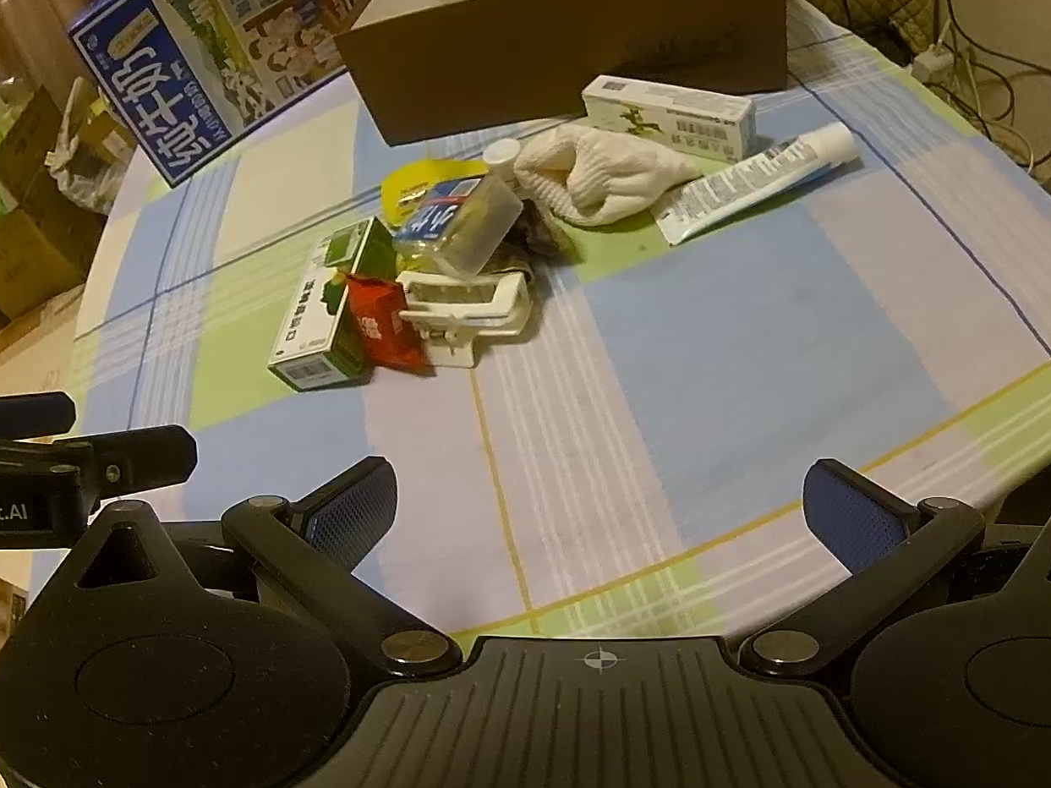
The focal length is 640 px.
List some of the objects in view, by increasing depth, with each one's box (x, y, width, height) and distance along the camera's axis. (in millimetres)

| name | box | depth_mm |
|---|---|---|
| red snack packet | [347, 274, 84, 99] | 333 |
| clear plastic container | [394, 174, 129, 107] | 334 |
| green and white box | [268, 226, 99, 165] | 342 |
| white plastic clip | [397, 271, 135, 97] | 349 |
| white knitted glove | [514, 123, 187, 104] | 378 |
| white toothpaste tube | [653, 123, 204, 123] | 391 |
| green and white box | [582, 75, 174, 88] | 412 |

